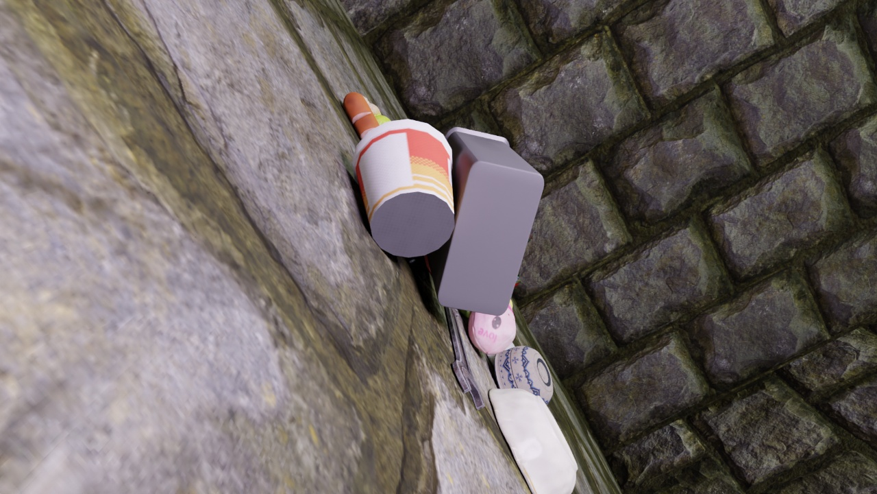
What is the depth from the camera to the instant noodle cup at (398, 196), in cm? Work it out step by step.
Edge pixels: (405, 119), (405, 257)
Real span parallel to the image plane ≈ 16.2 cm
Span in pixels = 257 - 119 = 138 px
Focal length ≈ 630 px
Depth = focal length × real span / span in pixels = 630 × 16.2 / 138 = 74.0 cm
